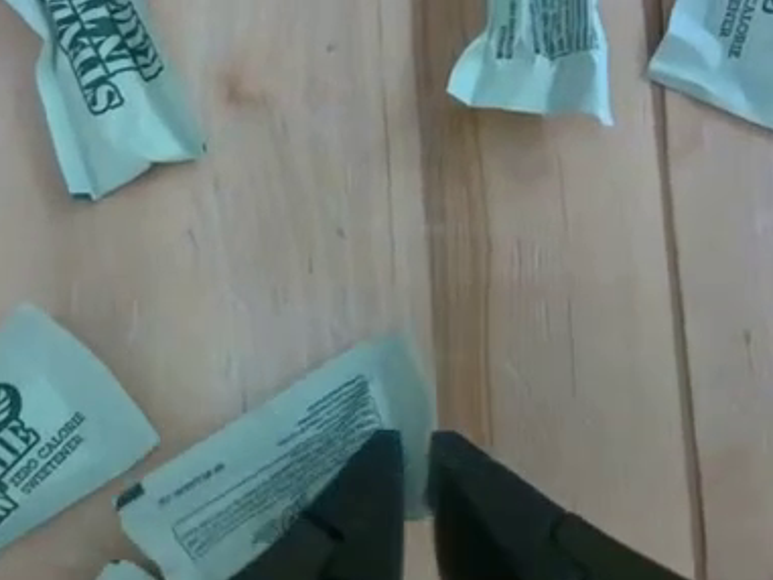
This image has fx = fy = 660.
In the photo, is the stray packet at (43, 435) further right or further left than the pale green packet at (530, 69)?
left
In the frame, which way do you look from the pale green packet at (530, 69) to find the stray packet at (43, 435): down or up?
down
Does the gripper undershoot the pale green packet at (530, 69) with its fingertips when it advances 6 cm in its pointing direction?
no
